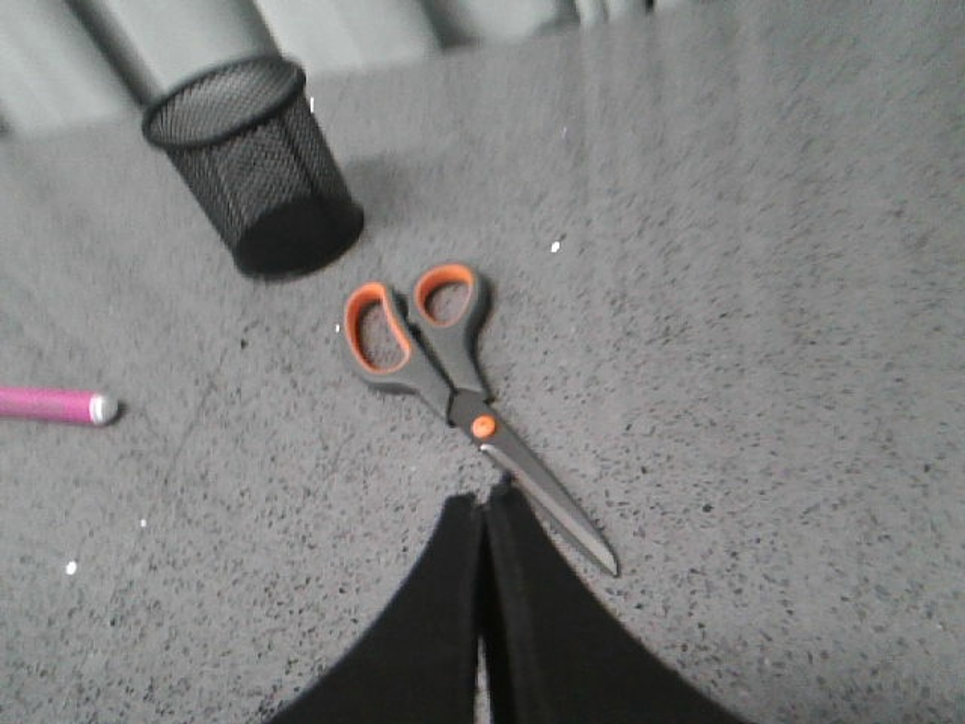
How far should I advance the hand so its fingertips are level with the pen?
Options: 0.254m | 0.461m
0.254m
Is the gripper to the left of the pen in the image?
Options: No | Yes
No
